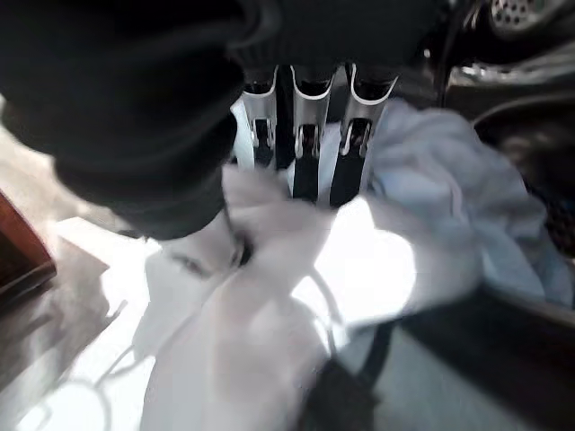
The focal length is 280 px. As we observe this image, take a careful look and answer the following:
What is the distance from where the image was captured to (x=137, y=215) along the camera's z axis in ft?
0.27

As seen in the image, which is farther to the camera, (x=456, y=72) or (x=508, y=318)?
(x=456, y=72)

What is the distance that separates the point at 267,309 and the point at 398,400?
65 mm

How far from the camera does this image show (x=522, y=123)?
33.7 centimetres

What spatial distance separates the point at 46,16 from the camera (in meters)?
0.04

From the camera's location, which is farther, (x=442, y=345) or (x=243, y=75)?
(x=442, y=345)

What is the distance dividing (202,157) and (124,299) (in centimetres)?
59.1

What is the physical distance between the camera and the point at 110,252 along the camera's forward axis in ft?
2.10

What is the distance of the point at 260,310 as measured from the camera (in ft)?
0.40

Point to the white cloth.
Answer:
(359, 260)

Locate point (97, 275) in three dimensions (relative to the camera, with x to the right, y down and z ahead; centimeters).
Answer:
(-37.2, 9.9, 60.1)

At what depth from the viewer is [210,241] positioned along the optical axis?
11.2cm

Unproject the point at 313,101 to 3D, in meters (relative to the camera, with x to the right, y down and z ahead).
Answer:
(0.016, -0.051, 0.114)

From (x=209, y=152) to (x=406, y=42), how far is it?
0.05 meters

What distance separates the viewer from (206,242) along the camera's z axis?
11.1 centimetres

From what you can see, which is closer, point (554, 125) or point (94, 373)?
point (554, 125)

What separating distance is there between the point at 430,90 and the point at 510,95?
0.318 feet

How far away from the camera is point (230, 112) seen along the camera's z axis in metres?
0.07
